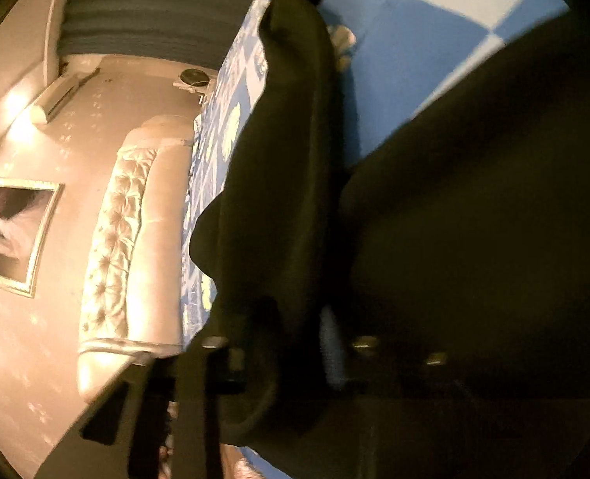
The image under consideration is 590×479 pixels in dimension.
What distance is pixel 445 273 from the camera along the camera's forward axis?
3.32 inches

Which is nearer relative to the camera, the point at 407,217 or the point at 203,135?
the point at 407,217

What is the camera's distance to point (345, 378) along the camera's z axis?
0.224 ft

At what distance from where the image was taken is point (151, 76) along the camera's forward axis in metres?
2.04

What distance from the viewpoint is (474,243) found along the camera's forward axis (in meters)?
0.07

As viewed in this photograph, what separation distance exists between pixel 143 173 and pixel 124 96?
5.062ft

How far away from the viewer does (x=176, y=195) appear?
118.2 centimetres

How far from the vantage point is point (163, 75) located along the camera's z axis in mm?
2108

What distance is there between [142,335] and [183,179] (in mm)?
865

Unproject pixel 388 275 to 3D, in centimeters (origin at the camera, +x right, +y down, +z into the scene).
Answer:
(4.4, 1.7, 10.7)

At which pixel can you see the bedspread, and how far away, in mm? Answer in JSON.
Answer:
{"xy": [400, 70], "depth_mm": 97}

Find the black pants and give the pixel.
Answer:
(283, 202)

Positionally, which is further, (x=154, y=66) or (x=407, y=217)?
(x=154, y=66)

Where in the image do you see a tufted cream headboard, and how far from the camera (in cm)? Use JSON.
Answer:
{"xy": [115, 250], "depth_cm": 98.0}

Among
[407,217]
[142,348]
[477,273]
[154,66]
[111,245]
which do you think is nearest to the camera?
[477,273]

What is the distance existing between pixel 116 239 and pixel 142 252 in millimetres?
207

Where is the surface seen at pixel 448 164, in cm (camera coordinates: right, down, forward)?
(6.7, -3.2, 8.6)

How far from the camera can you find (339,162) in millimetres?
140

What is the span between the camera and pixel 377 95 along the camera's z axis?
0.12 metres

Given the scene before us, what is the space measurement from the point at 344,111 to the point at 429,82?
0.07 meters
